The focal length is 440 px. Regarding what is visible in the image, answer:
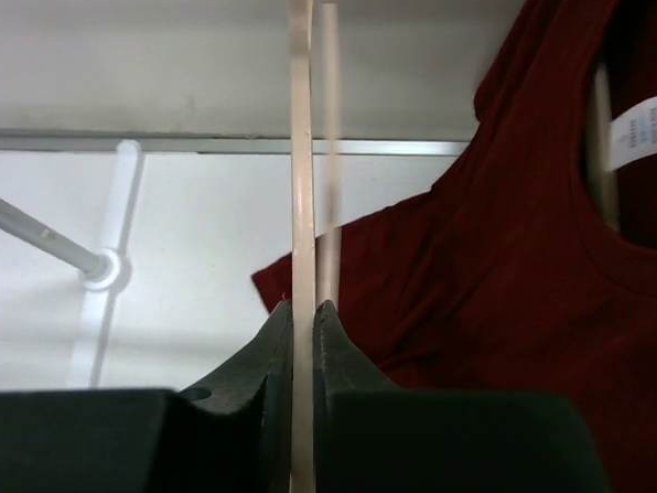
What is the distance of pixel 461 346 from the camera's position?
42.1cm

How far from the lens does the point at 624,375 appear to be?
0.528 feet

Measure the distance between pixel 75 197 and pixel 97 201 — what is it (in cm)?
3.5

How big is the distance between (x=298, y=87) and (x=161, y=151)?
0.515 meters

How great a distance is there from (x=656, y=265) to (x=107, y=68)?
586mm

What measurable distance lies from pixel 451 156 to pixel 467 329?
0.265 m

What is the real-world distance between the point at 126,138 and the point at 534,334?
59.8cm

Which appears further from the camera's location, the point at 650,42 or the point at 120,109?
the point at 120,109

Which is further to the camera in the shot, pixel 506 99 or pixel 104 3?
pixel 104 3

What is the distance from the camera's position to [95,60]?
0.518 m

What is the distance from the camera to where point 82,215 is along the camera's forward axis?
23.29 inches

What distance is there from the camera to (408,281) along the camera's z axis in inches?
20.07

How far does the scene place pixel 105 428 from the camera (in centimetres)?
3.2

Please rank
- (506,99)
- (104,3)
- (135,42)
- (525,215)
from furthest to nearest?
(135,42)
(104,3)
(506,99)
(525,215)

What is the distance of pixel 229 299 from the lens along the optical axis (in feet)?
1.754

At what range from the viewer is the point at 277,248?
554 mm

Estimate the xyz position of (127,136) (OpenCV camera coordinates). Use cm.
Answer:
(-29.6, -16.2, 63.5)

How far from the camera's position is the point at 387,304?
1.660 ft

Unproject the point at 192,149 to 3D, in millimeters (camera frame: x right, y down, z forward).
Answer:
(-194, -138, 618)

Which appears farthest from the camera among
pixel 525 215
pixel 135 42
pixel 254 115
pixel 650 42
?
pixel 254 115

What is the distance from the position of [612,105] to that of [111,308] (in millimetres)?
542

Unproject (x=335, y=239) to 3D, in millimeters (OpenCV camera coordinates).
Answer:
(9, -8, 541)

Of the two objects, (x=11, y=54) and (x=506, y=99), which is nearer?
(x=506, y=99)
